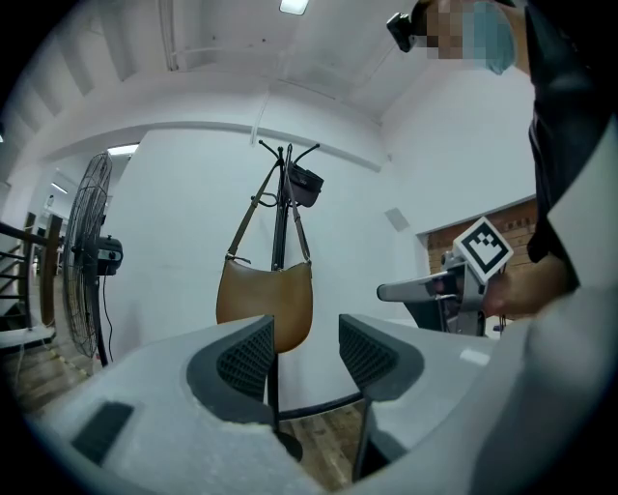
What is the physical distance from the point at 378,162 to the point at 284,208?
132.4 cm

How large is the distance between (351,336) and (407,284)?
0.12 meters

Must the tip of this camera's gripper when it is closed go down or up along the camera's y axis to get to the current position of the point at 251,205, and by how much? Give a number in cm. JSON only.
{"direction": "up", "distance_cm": 18.3}

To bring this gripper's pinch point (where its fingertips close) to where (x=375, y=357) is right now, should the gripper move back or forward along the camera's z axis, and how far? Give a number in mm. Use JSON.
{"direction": "back", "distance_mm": 52}

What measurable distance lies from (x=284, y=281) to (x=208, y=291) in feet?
1.96

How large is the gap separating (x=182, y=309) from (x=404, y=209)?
6.208 ft

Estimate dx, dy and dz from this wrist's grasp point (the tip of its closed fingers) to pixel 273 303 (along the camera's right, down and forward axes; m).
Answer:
(-0.103, 0.096, 0.252)

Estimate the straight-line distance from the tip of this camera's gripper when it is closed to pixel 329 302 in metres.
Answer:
0.88

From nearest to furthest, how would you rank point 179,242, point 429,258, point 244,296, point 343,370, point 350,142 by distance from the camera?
point 244,296
point 179,242
point 343,370
point 429,258
point 350,142

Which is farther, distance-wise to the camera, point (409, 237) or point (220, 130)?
point (409, 237)

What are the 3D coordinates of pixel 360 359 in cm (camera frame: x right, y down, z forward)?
(2.9, 6.5, 6.9)

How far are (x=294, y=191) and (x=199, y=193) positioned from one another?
69.1cm

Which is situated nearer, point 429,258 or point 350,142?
point 429,258

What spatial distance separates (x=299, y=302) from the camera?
367 mm

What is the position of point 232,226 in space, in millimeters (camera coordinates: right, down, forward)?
(-464, -116, 807)

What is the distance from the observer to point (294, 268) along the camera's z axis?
16.01 inches

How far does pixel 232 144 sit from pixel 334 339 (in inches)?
62.80

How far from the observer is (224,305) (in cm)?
33.8

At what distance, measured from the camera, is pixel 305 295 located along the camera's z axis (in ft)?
1.23

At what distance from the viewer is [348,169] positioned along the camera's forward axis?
1.23 metres

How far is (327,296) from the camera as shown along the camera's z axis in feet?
3.02

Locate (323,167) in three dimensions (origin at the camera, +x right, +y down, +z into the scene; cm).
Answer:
(10.9, -65.5, 113.0)

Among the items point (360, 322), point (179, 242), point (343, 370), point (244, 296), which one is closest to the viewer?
point (360, 322)

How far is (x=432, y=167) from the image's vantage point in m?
1.01

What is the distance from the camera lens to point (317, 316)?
87.2 cm

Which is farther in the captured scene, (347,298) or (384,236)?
(384,236)

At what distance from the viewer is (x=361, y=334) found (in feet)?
0.23
